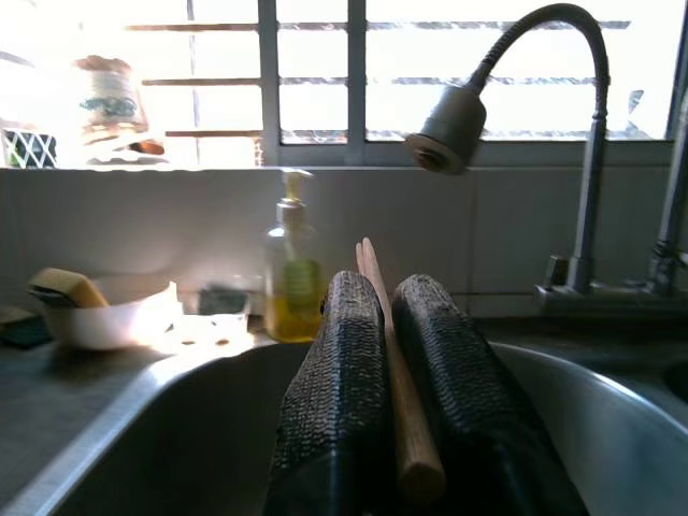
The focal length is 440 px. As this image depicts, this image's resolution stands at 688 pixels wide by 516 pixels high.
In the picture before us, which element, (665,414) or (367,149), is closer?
(665,414)

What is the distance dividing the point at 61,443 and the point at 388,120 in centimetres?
49.8

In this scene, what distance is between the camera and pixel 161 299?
1.563 ft

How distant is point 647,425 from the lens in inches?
14.39

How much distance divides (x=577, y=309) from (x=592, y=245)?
6.5cm

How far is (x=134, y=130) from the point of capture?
74.6 centimetres

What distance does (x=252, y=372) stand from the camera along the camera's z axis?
469 mm

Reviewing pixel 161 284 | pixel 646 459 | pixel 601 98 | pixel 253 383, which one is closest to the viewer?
pixel 646 459

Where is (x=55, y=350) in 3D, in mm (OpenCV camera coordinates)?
(-311, 105, 466)

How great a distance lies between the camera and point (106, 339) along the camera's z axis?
44.7 cm

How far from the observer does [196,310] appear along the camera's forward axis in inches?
20.45

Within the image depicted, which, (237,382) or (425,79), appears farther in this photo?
(425,79)

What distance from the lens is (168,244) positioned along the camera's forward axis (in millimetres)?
541

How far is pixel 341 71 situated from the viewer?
1.915ft

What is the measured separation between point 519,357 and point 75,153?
738mm

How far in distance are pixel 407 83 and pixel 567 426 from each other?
0.45 meters

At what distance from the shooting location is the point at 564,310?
1.427 ft

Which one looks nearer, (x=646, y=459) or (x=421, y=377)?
(x=421, y=377)

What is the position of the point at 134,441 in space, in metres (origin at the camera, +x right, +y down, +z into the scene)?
(-0.164, 0.147, 0.339)

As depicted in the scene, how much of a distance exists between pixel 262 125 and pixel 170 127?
24.4 centimetres

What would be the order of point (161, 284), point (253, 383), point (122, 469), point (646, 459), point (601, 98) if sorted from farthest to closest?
point (161, 284), point (253, 383), point (601, 98), point (646, 459), point (122, 469)

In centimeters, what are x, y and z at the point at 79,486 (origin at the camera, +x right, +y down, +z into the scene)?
(-16.9, 14.8, 27.6)

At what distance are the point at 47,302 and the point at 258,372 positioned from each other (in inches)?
8.78
